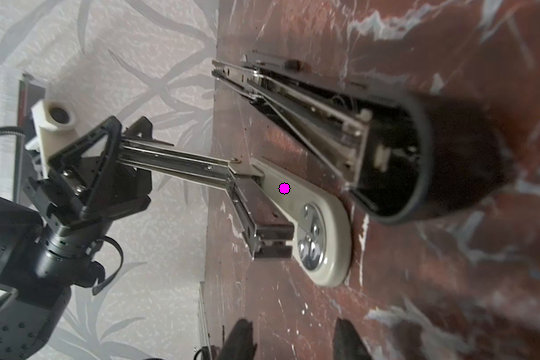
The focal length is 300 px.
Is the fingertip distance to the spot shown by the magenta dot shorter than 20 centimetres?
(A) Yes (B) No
(A) Yes

